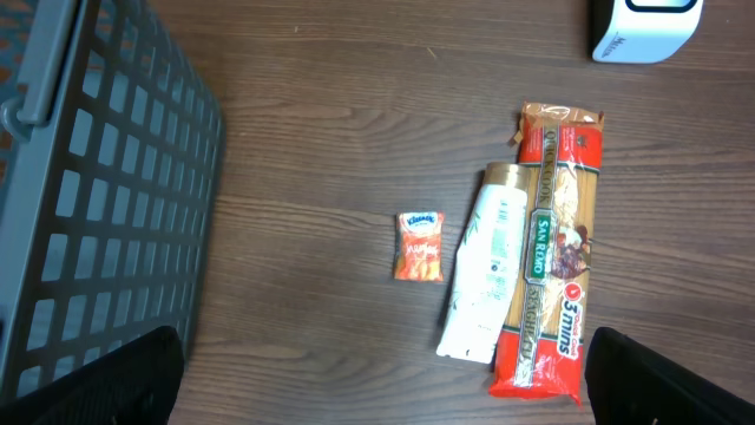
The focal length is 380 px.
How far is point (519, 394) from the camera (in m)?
0.390
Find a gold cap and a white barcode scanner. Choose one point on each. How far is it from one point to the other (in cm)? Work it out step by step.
Gold cap: pixel (507, 175), depth ≈ 40.2 cm
White barcode scanner: pixel (643, 28), depth ≈ 39.9 cm
Difference in the image plane ≈ 21.0 cm
Depth difference = 40.2 - 39.9 = 0.3 cm
Total distance = √(difference in the image plane² + depth difference²) = √(21.0² + 0.3²) = 21.0 cm
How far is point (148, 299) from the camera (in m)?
0.315
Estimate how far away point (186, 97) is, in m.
0.343
